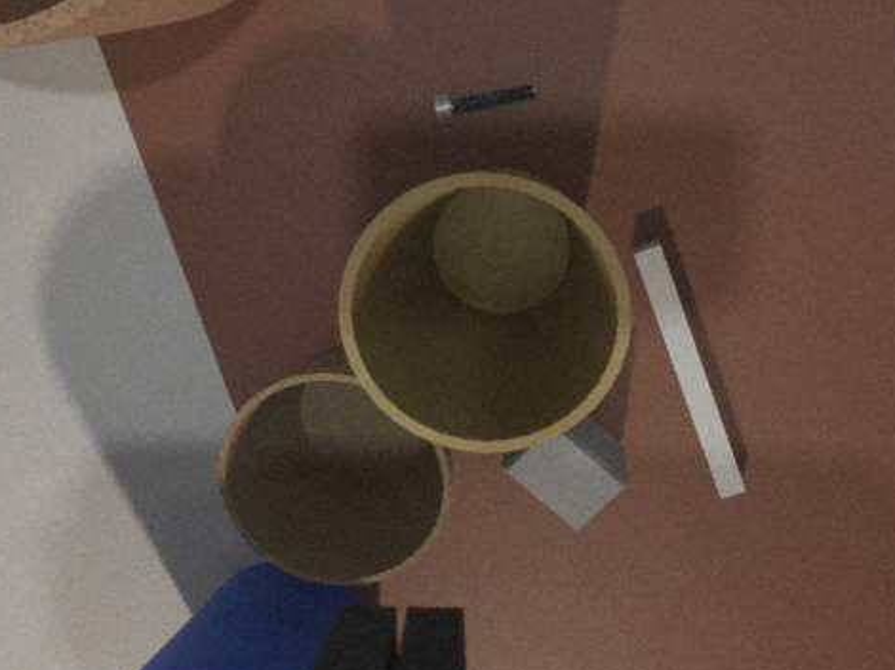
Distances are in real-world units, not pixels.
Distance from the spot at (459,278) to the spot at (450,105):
53 mm
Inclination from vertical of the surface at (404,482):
15°
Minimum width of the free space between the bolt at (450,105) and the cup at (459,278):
15 mm
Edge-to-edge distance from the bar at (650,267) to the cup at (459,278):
15 mm
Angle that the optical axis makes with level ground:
71°
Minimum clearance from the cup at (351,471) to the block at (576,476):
16 mm
